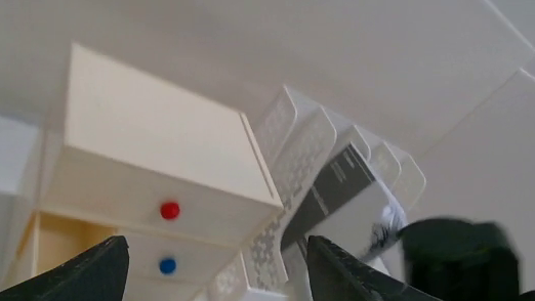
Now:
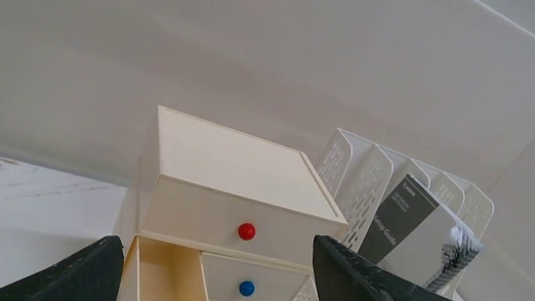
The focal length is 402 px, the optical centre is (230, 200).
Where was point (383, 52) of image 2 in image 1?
[342, 4]
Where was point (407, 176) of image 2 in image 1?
[349, 146]
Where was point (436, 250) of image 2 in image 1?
[365, 227]
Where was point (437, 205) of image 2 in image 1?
[373, 179]
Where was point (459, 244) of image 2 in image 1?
[390, 225]
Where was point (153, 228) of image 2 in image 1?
[57, 203]
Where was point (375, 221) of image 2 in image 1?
[311, 189]
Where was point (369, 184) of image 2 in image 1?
[309, 151]
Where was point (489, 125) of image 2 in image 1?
[433, 95]
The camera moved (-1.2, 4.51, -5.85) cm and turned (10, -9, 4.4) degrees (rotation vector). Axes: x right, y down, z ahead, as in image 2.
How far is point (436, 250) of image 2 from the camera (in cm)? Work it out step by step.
In image 1: (365, 227)
Lens distortion: small
Without the rotation = (365, 227) rotated by (-10, 9, -4.4) degrees = (449, 289)
Parallax in y = 289 − 250 = 39 px
Pixels from centre = 289 − 200 = 89 px
Depth = (focal length × move down − pixels from centre × move ahead) ÷ parallax = (402 × 4.51 − 89 × (-5.85)) ÷ 39 = (1813.02 − (-520.65)) ÷ 39 = 2333.67 ÷ 39 = 59.8 cm
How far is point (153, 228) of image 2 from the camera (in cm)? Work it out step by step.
In image 1: (57, 203)
Lens distortion: small
Without the rotation = (57, 203) rotated by (-10, 9, -4.4) degrees = (129, 283)
Parallax in y = 283 − 228 = 55 px
Pixels from centre = 283 − 200 = 83 px
Depth = (focal length × move down − pixels from centre × move ahead) ÷ parallax = (402 × 4.51 − 83 × (-5.85)) ÷ 55 = (1813.02 − (-485.55)) ÷ 55 = 2298.57 ÷ 55 = 41.8 cm
